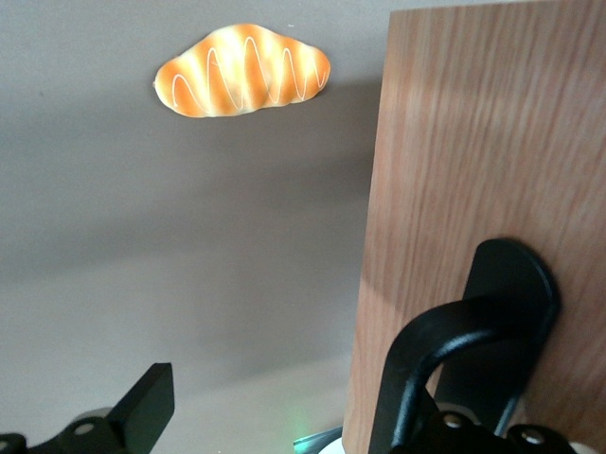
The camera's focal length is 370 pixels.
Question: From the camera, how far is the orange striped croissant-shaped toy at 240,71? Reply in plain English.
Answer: From the lens, the orange striped croissant-shaped toy at 240,71 is about 26.5 centimetres away.

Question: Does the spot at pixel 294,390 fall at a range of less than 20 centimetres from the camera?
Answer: no

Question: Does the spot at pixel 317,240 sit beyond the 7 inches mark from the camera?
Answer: yes

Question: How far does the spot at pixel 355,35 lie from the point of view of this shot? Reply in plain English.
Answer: The spot at pixel 355,35 lies at roughly 30.9 centimetres from the camera.

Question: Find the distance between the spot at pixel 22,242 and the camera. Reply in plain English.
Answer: Looking through the camera, the spot at pixel 22,242 is about 31.5 centimetres away.

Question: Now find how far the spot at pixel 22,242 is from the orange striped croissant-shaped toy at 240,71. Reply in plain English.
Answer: The Euclidean distance from the orange striped croissant-shaped toy at 240,71 to the spot at pixel 22,242 measures 23.9 centimetres.

